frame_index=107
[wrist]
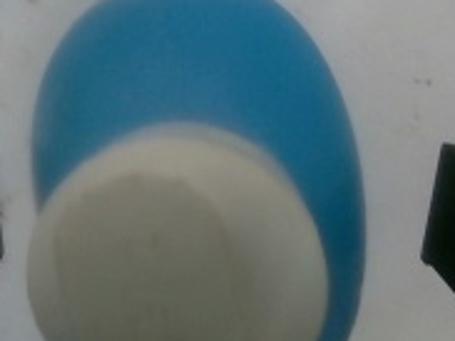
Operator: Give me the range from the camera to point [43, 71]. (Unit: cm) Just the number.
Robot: 23.5
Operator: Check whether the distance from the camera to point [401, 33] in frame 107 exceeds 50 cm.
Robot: no
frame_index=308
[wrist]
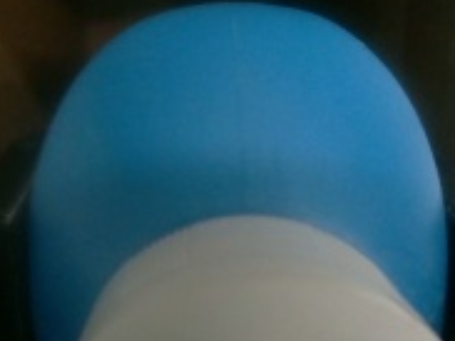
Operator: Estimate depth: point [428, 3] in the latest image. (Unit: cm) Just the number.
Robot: 11.2
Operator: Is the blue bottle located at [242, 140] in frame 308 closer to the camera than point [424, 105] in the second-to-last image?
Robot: yes
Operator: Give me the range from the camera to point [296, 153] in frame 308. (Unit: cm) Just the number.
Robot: 7.1
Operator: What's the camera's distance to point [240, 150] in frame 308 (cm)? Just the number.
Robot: 7.0
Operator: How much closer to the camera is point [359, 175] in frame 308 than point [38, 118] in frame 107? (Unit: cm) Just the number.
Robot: 16.2
